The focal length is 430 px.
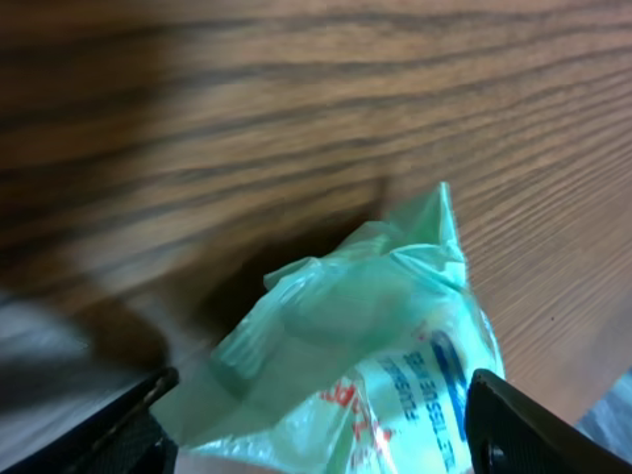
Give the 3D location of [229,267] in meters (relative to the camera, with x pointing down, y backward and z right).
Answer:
(0.007, -0.097, -0.019)

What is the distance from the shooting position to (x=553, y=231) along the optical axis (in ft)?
0.643

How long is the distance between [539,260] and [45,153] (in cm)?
20.1

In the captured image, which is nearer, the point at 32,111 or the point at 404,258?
the point at 32,111

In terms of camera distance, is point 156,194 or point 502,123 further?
point 502,123

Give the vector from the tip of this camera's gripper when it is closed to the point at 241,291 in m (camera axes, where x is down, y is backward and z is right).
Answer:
(-0.021, -0.007, -0.019)

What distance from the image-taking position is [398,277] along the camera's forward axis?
0.097 meters

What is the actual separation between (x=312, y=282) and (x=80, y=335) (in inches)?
1.86

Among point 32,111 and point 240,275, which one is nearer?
point 32,111

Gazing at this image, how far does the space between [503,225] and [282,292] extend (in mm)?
109

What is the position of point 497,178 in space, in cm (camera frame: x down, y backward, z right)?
(-2.0, -14.7, 6.3)

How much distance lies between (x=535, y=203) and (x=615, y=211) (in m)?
0.102

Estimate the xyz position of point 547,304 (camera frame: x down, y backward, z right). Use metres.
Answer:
(0.038, -0.233, 0.128)

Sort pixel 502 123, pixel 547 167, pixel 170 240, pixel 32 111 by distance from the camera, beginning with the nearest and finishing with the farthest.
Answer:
pixel 32 111 < pixel 170 240 < pixel 502 123 < pixel 547 167

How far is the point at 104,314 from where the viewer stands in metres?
0.084

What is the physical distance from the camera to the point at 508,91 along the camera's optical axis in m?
0.131

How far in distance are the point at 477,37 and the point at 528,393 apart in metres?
0.256

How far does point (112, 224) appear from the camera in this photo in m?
0.077

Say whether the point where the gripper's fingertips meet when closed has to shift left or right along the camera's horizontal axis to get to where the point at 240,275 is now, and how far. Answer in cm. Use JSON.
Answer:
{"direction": "left", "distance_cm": 1.9}

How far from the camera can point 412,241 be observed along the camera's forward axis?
0.340ft

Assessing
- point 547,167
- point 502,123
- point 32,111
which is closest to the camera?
point 32,111

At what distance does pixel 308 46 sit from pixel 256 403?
70 mm

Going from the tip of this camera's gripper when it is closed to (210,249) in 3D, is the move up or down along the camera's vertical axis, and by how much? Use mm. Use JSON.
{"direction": "up", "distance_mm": 32}

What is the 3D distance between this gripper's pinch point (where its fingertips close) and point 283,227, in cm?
3.8

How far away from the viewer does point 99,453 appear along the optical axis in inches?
2.48

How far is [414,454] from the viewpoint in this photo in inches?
3.33

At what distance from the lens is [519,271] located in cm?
19.3
